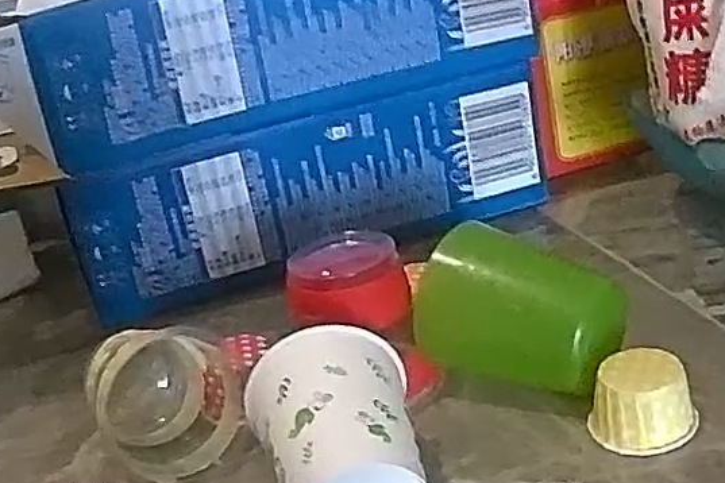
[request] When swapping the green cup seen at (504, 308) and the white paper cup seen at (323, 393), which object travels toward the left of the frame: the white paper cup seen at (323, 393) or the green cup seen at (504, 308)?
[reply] the green cup
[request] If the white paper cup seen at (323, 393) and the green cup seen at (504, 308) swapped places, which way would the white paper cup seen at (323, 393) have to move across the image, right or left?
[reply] right
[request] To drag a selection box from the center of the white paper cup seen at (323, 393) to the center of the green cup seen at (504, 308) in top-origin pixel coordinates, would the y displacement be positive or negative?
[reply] negative
